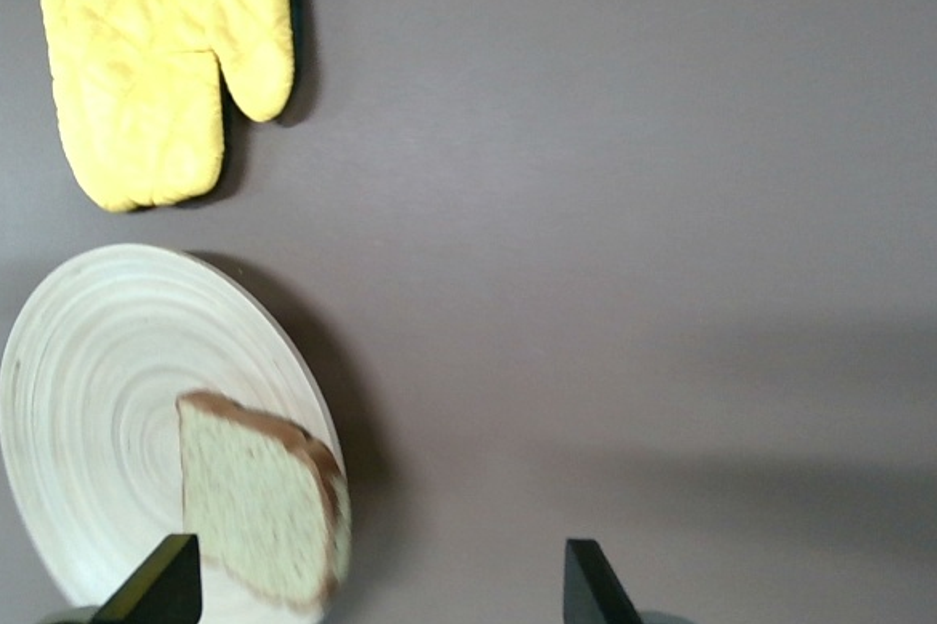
The separation between the fingertips and the round pale-wood plate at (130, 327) measures 31.0 cm.
